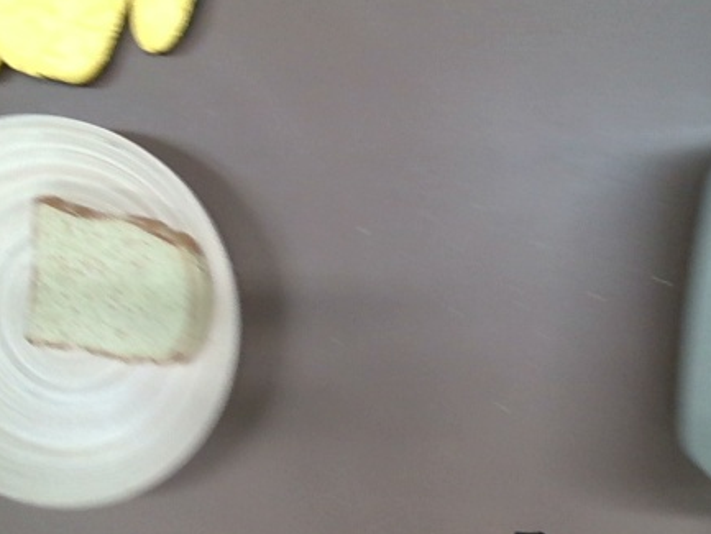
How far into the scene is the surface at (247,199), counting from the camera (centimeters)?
50.2 centimeters
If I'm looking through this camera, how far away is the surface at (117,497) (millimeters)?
503 millimeters
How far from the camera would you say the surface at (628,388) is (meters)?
0.465 meters
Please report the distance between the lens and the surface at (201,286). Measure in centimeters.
46.9 centimeters
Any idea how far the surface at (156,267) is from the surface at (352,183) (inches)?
6.2 inches
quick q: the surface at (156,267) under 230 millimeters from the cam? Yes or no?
no
